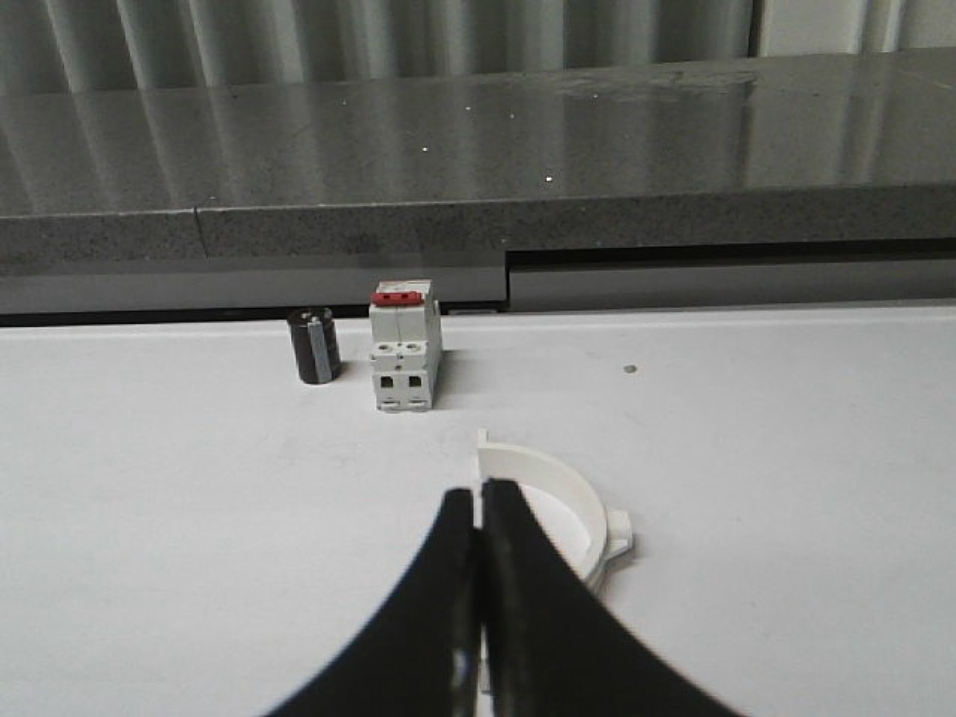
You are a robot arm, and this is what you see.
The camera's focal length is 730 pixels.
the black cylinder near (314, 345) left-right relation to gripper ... Left.
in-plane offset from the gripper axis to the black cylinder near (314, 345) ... Left 112 mm, down 105 mm.
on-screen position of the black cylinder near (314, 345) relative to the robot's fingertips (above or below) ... Above.
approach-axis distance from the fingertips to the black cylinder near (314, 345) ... 362 mm.
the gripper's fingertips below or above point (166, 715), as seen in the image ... Above.
